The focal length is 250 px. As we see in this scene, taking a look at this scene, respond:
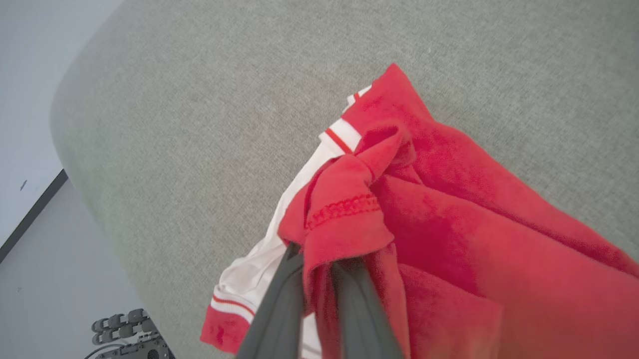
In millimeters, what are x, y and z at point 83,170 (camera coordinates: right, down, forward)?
(-278, -33, 281)

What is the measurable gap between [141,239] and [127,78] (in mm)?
189

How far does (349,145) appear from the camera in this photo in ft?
0.444

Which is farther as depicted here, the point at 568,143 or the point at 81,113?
the point at 81,113

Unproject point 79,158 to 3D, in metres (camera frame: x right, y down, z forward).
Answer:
(-0.290, -0.048, 0.287)

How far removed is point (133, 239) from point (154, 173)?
0.066 metres

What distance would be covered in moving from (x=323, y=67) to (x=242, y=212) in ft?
0.403

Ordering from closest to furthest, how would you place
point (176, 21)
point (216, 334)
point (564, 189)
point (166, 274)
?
point (564, 189) < point (216, 334) < point (166, 274) < point (176, 21)

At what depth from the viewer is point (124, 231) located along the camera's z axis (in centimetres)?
23.5

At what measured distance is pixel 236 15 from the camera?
231mm

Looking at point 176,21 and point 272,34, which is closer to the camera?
point 272,34

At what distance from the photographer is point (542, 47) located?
142 millimetres

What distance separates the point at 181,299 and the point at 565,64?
0.304 meters

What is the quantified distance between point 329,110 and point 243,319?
0.485 feet

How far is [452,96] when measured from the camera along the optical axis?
14.9 cm

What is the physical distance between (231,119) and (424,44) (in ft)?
0.500

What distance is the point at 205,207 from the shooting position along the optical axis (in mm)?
193

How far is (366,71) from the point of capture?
0.171m

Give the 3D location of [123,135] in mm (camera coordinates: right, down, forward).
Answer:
(-205, -66, 253)

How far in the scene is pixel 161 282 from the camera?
20.4 centimetres

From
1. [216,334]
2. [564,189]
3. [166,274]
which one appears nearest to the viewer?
[564,189]

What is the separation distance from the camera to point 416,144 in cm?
13.2

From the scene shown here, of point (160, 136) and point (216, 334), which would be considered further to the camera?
point (160, 136)
